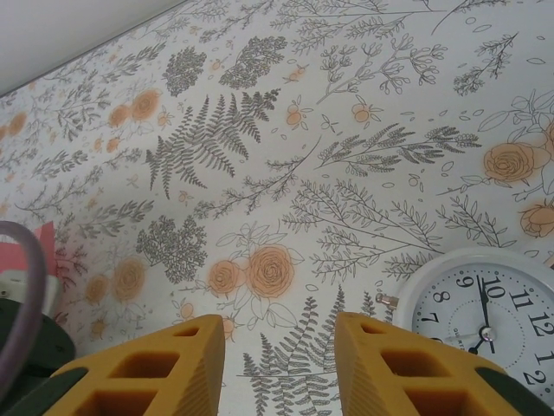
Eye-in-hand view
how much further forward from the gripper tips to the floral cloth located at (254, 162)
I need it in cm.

21.2 cm

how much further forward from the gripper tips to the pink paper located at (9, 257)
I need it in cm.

21.3 cm

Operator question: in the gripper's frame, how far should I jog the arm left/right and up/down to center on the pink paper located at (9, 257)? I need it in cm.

27.1 cm to the left, 12.3 cm down

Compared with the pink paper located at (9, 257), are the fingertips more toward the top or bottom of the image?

bottom

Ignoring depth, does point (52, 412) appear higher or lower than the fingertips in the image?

lower

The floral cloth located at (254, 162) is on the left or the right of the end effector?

left

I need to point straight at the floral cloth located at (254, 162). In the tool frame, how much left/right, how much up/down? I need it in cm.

2.0 cm to the left, 2.4 cm down

